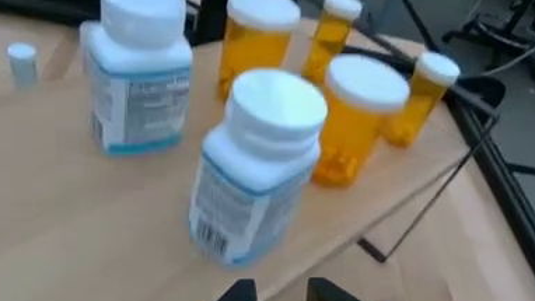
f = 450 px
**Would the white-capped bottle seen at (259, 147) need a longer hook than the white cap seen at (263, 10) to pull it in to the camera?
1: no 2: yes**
1

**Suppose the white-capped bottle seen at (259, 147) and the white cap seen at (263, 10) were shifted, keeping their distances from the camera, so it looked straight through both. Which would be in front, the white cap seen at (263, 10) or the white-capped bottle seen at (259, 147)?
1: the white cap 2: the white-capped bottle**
2

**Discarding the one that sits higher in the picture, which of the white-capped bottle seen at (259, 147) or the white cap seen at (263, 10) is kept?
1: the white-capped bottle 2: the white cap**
1

